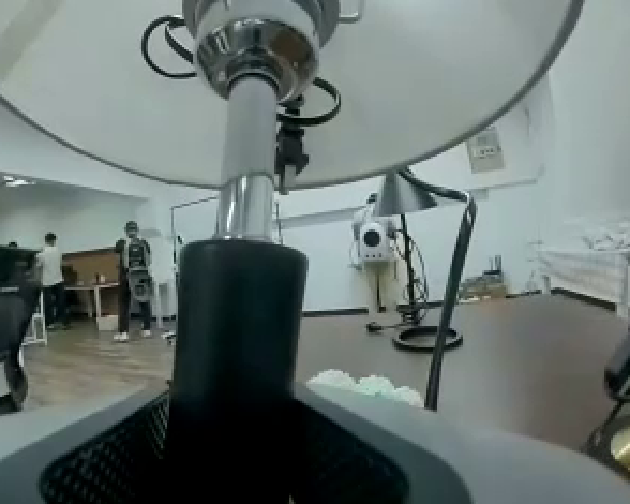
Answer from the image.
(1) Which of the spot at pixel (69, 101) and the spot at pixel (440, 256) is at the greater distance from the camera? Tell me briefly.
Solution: It's the spot at pixel (440, 256).
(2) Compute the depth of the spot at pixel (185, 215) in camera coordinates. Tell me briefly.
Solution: I'd say 3568 millimetres.
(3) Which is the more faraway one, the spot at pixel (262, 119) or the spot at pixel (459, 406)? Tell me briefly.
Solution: The farther one is the spot at pixel (459, 406).
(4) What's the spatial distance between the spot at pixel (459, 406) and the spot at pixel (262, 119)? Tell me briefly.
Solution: That's roughly 425 millimetres.
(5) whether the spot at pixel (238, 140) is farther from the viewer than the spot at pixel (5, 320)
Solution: no
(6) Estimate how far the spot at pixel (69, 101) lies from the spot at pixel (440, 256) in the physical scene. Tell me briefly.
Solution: Roughly 4328 millimetres in a straight line.
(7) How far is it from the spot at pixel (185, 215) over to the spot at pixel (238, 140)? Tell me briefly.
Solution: They're about 3795 millimetres apart.
